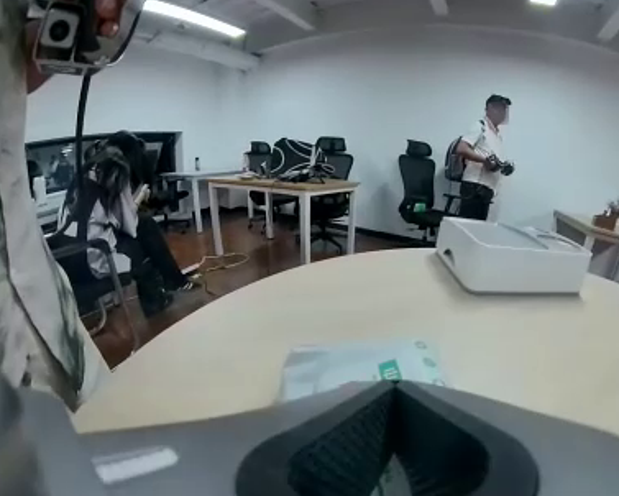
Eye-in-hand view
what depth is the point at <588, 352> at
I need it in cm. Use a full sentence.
The distance between the lens and the point at <588, 352> is 15.1 cm.
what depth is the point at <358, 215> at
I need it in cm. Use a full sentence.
The distance between the lens and the point at <358, 215> is 318.5 cm.
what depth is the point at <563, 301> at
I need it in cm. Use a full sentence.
The distance between the lens and the point at <563, 301> is 25.2 cm.
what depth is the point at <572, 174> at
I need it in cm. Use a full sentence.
The distance between the lens and the point at <572, 174> is 147.8 cm.
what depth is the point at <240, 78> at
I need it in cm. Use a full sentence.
The distance between the lens and the point at <240, 78> is 389.0 cm.
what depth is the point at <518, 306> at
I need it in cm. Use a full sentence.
The distance between the lens and the point at <518, 306> is 26.2 cm.
